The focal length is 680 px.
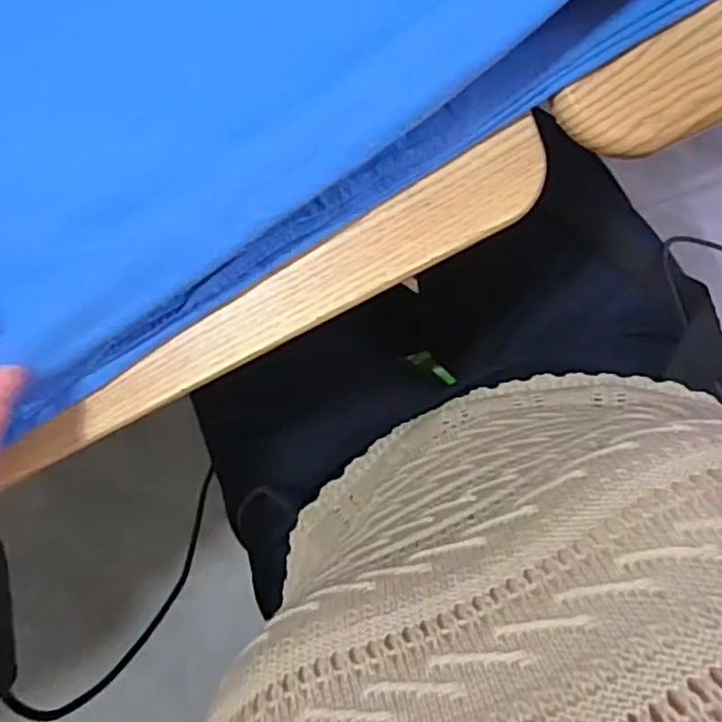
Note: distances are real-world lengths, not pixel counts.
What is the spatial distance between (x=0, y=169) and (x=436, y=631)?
0.302 meters

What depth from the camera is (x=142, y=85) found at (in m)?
0.325

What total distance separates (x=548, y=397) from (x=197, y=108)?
272mm

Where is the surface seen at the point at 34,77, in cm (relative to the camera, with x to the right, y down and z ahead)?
(-17.0, -15.1, 32.9)

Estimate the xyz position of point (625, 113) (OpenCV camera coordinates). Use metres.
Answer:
(0.132, -0.126, 0.318)

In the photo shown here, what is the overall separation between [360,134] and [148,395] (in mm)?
174

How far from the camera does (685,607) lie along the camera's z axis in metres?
0.195

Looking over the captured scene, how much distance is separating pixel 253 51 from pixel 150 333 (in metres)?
0.153

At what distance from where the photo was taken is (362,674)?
0.227m

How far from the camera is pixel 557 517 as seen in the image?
0.237 m

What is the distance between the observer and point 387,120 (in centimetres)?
30.5

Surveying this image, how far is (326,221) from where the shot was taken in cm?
33.8

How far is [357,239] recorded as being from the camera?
1.138 ft

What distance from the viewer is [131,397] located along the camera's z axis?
36.1cm

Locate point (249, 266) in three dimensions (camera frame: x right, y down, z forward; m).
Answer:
(-0.057, -0.053, 0.342)

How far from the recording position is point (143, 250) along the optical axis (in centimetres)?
34.2

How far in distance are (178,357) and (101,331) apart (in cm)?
4.1
